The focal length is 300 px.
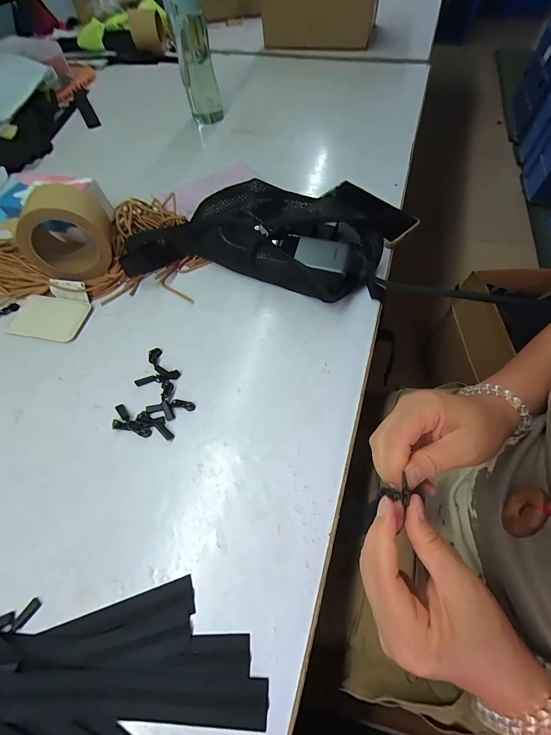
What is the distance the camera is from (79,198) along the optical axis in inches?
16.47

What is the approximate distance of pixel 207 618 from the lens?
26.5 cm

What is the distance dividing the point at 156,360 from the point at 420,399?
316 millimetres

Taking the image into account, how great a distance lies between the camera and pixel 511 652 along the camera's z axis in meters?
0.173

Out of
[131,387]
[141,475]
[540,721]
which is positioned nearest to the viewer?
[540,721]

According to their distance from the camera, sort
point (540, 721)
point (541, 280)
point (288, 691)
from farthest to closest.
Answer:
point (541, 280), point (288, 691), point (540, 721)

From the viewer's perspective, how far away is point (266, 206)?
468 mm

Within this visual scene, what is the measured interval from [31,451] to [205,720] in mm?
310

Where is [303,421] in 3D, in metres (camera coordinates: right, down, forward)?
(0.033, 0.063, 0.344)

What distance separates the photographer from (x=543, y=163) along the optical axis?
1.520 meters

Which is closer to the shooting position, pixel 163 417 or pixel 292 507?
pixel 292 507

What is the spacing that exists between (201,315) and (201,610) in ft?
1.080

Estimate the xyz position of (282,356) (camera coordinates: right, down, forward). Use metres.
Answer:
(0.009, -0.014, 0.383)

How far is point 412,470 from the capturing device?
218 millimetres

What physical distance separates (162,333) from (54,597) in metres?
0.295

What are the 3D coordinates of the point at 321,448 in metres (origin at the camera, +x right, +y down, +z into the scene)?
(0.052, 0.091, 0.328)

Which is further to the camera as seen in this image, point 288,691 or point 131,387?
point 131,387

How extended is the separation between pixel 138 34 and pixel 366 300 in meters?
1.002

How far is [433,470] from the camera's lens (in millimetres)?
220

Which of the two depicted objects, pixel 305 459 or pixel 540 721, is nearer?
pixel 540 721

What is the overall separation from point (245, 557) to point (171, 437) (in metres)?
0.148

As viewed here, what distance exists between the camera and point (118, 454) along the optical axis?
1.110ft

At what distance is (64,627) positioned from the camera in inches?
10.60
